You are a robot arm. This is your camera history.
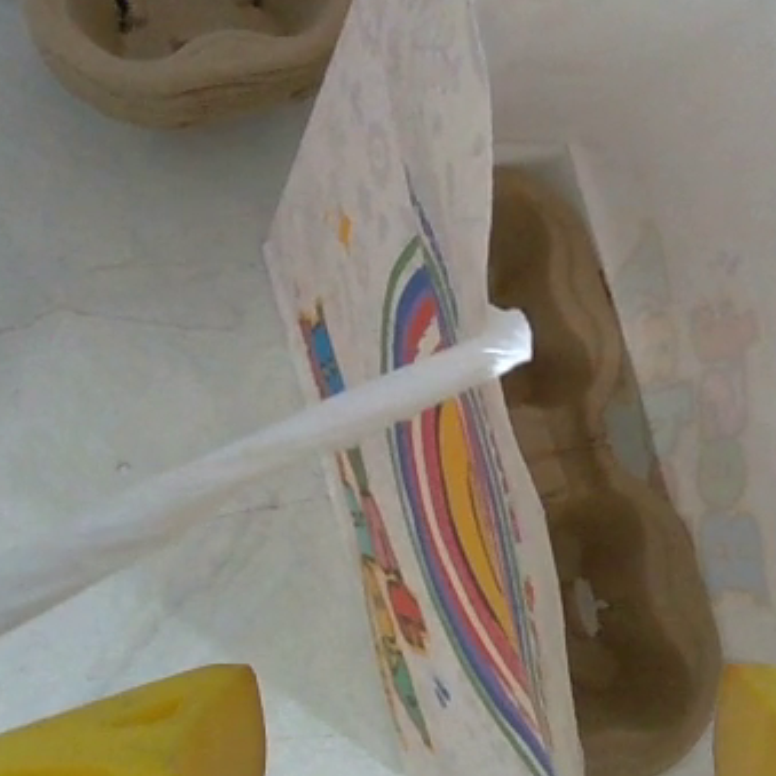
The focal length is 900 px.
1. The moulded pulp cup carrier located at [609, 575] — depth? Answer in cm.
Depth: 32 cm.
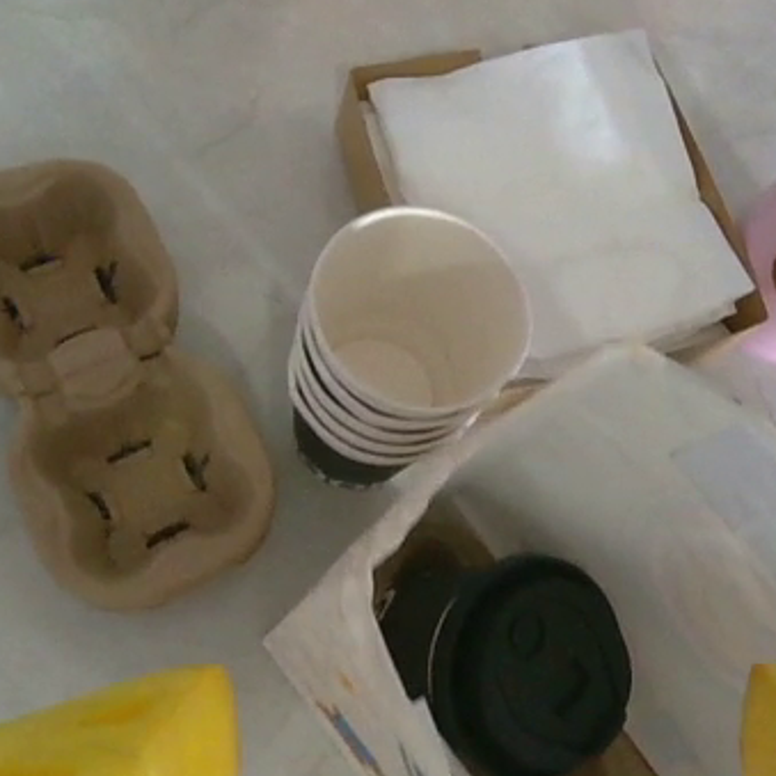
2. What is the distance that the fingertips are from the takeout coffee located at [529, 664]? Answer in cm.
Roughly 26 cm.
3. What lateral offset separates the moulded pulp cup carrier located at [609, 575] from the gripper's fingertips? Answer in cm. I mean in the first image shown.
Probably 5 cm to the right.
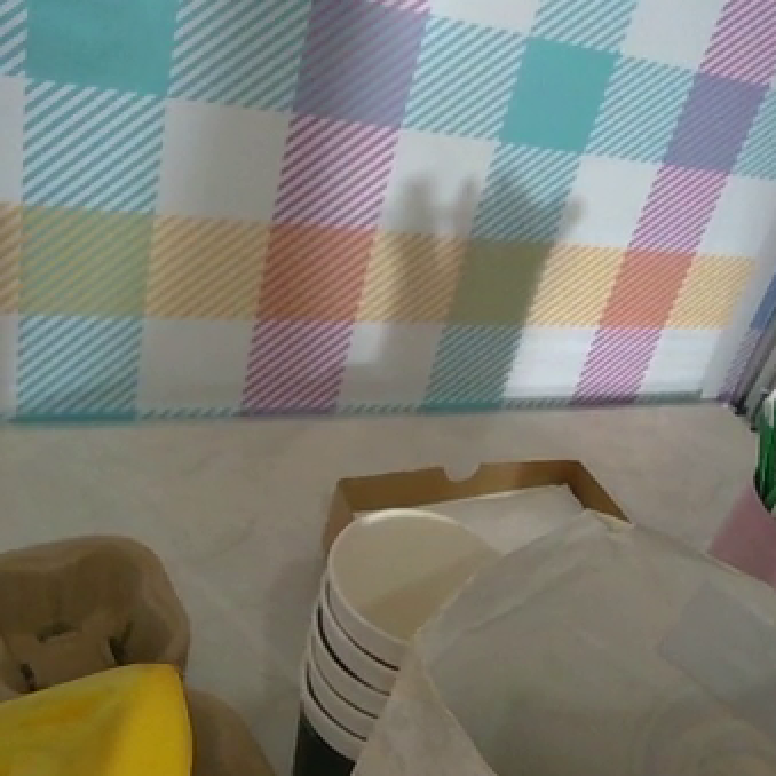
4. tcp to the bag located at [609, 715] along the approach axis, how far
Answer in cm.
Estimated 20 cm.
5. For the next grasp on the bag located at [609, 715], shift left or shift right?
I'd say right.
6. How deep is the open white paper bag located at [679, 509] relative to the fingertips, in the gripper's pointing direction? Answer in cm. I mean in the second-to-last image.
Close to 20 cm.
